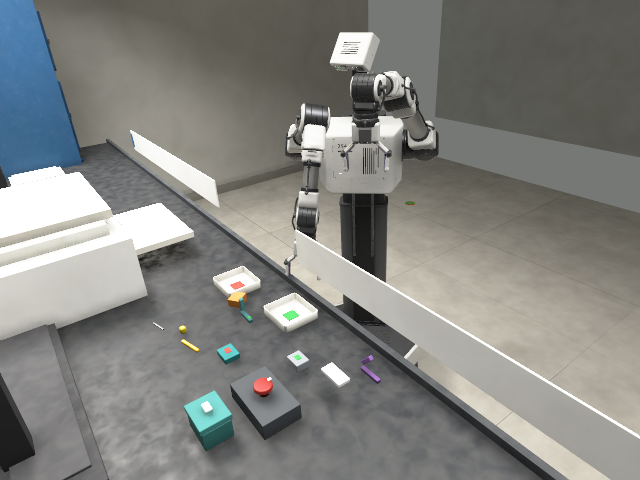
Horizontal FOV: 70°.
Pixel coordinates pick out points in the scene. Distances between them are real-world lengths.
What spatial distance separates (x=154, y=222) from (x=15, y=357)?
2.388 feet

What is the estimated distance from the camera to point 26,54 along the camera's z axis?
2.564 meters

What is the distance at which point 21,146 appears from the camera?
2.702 meters

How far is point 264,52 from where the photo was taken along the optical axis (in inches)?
181.65

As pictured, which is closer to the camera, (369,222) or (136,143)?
(369,222)

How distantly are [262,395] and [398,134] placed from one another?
108.5 centimetres

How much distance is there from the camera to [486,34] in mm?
6194

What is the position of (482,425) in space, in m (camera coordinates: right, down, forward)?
(0.351, 0.401, 0.989)

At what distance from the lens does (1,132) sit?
8.600 ft

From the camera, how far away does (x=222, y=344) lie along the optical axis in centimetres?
130.0

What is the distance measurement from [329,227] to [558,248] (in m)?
1.805

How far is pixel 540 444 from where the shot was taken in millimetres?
1983

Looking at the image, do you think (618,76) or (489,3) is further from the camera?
(489,3)

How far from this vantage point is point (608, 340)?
2539 mm

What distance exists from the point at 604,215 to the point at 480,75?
10.870ft

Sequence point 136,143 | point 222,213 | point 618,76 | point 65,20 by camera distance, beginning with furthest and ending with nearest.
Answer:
point 618,76 > point 222,213 > point 65,20 > point 136,143

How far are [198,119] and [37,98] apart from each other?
6.163 ft

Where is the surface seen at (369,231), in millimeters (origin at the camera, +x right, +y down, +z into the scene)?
(229, -39, 2116)

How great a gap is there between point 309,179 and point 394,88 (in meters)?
0.370

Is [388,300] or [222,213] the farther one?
[222,213]

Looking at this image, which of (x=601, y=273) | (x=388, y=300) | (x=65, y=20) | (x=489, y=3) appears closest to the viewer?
(x=388, y=300)

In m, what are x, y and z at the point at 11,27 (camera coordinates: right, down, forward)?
(-1.676, -1.154, 2.485)

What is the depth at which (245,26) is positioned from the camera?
440.7 cm
